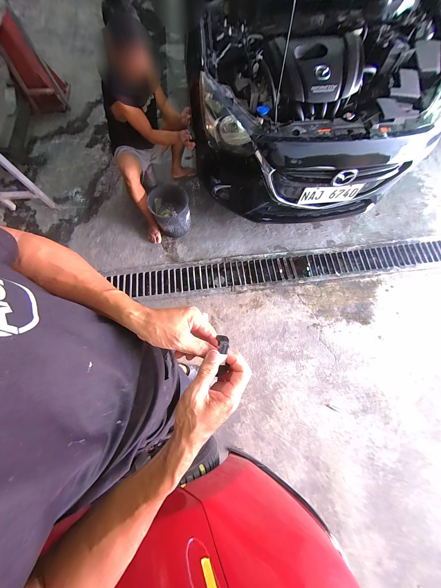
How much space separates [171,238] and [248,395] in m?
1.387

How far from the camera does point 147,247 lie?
1.605 meters

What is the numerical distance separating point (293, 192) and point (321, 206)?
1.130 feet

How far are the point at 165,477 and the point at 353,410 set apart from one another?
1521 mm

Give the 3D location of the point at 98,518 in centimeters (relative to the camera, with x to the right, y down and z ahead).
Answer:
(-16.1, 29.7, 24.5)

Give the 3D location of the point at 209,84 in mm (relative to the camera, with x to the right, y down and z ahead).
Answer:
(-69, -1254, 1110)

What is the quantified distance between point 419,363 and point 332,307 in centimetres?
83.8

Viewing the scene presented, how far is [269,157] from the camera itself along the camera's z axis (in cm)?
105.5

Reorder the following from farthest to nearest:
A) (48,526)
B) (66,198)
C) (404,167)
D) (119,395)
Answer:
1. (66,198)
2. (404,167)
3. (119,395)
4. (48,526)

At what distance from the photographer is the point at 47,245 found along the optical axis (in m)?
0.287

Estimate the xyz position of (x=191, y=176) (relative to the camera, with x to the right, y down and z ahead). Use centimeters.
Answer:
(-29.4, -117.9, 185.7)

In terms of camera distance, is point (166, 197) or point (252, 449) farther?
point (166, 197)

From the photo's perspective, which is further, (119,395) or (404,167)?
(404,167)

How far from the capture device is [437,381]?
4.694 feet

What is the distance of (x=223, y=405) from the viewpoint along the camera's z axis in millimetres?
258

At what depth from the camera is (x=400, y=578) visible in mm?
1062

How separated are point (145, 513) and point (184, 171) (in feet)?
7.224

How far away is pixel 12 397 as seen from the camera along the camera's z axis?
0.162 meters

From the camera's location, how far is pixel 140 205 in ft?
4.878

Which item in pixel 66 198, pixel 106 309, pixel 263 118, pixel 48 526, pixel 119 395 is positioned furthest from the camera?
pixel 66 198

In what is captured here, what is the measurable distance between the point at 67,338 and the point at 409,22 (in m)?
2.589

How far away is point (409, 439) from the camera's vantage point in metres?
1.242

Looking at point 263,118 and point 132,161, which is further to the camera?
point 132,161
